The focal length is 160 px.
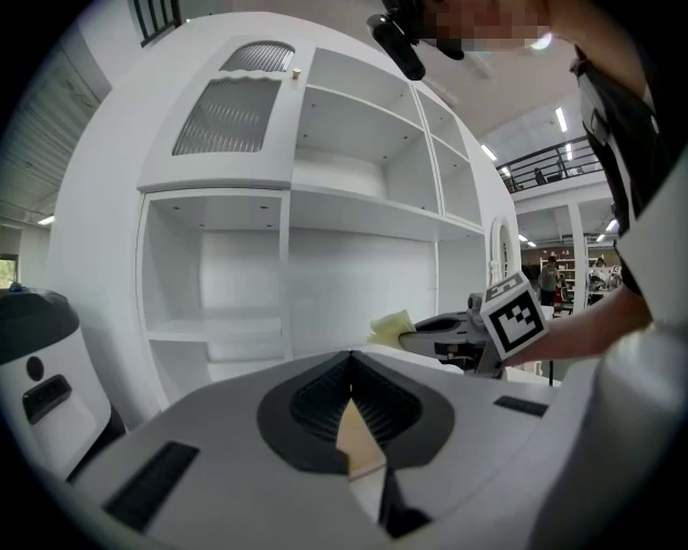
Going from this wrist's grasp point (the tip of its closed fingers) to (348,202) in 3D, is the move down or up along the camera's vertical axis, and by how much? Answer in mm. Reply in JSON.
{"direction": "up", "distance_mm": 202}

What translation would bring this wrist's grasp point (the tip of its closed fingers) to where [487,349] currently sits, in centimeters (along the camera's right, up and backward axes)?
(15.7, -3.5, -3.4)

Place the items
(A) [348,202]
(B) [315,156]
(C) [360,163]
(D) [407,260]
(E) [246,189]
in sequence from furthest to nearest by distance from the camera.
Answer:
(D) [407,260], (C) [360,163], (B) [315,156], (A) [348,202], (E) [246,189]

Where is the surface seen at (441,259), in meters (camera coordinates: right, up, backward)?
(0.459, 0.071, -0.720)

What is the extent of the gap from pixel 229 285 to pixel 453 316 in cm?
56.1

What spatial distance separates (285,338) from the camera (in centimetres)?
25.3

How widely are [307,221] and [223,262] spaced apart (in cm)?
28.7

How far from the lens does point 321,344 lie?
54.2cm

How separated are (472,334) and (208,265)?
2.056 ft

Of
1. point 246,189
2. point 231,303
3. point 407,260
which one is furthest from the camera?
point 407,260

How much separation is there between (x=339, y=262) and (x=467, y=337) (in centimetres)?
45.3

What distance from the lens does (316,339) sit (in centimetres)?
53.5

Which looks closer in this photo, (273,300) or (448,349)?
(448,349)

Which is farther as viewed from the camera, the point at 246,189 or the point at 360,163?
the point at 360,163

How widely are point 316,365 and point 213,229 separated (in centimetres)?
50.6

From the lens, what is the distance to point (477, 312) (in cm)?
18.2

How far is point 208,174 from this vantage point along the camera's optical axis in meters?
0.190

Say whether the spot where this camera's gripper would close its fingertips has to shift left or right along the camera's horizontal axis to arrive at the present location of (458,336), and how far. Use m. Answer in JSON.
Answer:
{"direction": "right", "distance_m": 0.134}

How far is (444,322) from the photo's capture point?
23.3 centimetres

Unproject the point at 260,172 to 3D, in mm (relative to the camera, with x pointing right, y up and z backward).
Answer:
(-141, 168, -223)

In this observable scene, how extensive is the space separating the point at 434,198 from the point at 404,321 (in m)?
0.381

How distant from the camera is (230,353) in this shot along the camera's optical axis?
42.0 cm

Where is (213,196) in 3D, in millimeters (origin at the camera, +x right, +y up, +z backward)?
(-224, 132, -212)

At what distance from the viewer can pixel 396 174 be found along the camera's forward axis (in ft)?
1.817

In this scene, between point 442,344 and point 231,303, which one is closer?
point 442,344

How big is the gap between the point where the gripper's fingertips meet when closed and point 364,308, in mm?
506

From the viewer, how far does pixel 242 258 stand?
0.441 m
